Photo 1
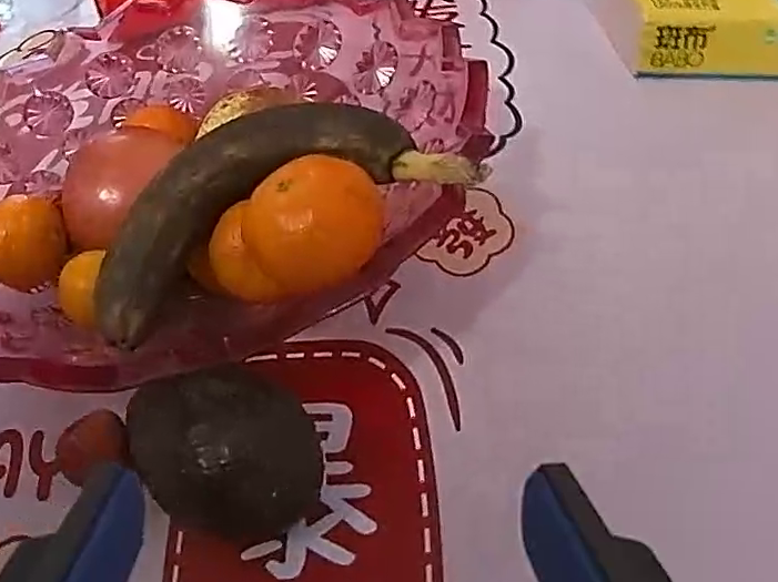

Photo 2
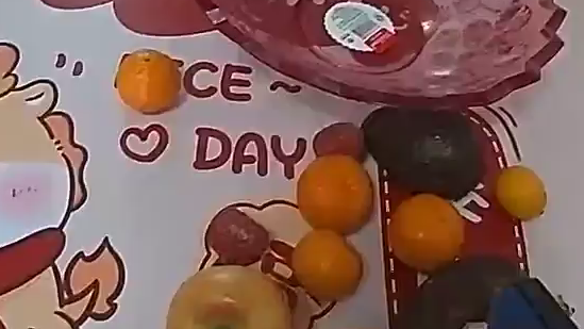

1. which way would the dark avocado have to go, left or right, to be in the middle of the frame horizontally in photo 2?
Left.
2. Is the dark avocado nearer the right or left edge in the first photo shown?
Left.
